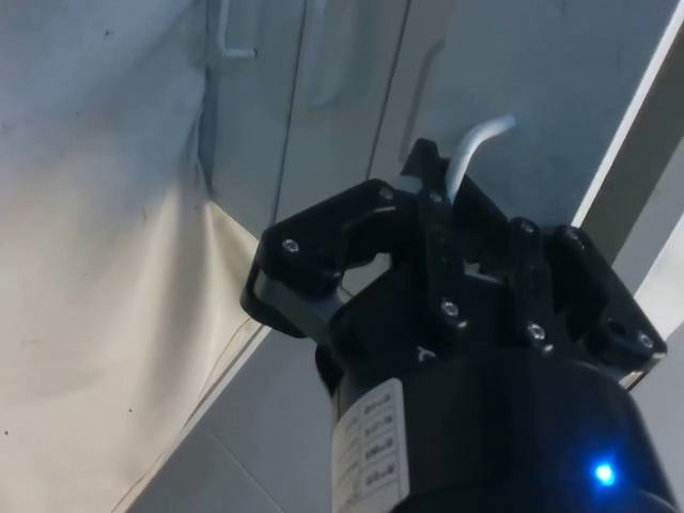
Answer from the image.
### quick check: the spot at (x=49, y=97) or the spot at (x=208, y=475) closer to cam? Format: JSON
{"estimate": "spot at (x=49, y=97)"}

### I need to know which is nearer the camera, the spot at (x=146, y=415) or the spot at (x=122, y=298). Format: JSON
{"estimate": "spot at (x=122, y=298)"}

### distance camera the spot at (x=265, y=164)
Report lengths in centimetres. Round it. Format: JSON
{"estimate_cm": 47}

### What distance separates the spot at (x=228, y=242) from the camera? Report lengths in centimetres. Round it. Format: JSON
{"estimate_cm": 58}

